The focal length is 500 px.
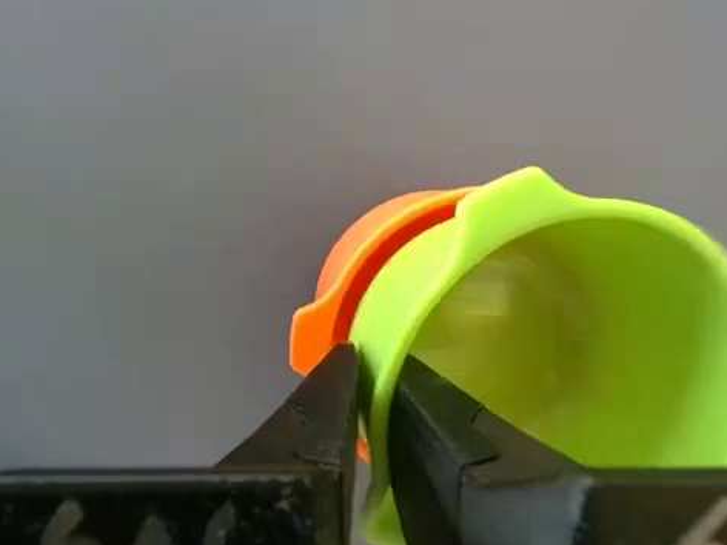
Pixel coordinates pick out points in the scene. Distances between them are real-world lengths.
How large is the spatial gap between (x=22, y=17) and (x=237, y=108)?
2.73 inches

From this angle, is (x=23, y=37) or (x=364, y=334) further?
(x=23, y=37)

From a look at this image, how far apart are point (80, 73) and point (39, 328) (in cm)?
8.9

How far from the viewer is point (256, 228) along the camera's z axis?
0.172 m

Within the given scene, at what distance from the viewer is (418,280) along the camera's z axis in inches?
3.57

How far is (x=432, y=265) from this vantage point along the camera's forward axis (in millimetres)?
89

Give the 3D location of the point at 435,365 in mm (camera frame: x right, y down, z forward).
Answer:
(18, 24, 131)

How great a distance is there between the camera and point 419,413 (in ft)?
0.241

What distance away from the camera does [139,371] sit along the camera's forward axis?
17.7cm

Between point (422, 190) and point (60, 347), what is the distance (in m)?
0.142

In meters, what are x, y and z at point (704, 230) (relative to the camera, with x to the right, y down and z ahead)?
(0.135, -0.017, 0.208)

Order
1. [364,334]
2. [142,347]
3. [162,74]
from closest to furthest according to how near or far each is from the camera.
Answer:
[364,334] < [162,74] < [142,347]

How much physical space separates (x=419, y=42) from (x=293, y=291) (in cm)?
9.5

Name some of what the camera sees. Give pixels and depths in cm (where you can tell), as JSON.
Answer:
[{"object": "green cup", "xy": [595, 350], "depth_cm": 13.0}, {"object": "orange cup", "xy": [356, 273]}]

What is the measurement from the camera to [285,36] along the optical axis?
0.159m

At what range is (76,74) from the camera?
0.149 metres

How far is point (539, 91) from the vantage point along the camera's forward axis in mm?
180

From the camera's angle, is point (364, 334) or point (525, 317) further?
point (525, 317)
